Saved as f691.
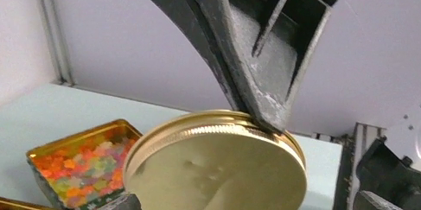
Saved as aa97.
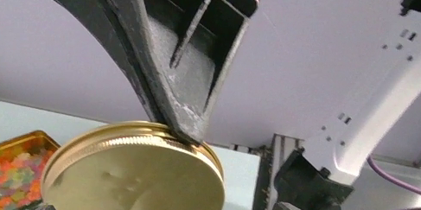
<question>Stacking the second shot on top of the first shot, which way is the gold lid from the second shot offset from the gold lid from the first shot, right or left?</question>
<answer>left</answer>
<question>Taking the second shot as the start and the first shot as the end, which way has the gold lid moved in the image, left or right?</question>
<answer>right</answer>
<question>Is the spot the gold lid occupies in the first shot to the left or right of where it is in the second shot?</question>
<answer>right</answer>
